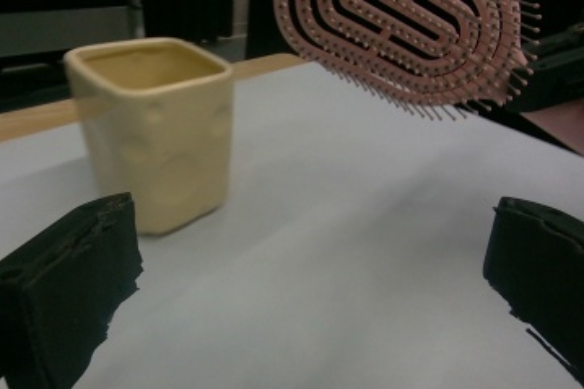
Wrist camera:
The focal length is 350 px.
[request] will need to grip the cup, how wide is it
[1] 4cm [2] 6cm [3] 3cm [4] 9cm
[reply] 4
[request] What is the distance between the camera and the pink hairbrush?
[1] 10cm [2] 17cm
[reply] 2
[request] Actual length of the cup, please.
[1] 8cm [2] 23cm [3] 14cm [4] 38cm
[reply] 3
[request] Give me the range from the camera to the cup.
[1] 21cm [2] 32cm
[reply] 1
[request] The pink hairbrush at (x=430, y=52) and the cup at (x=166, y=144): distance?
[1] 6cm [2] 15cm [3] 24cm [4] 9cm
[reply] 2
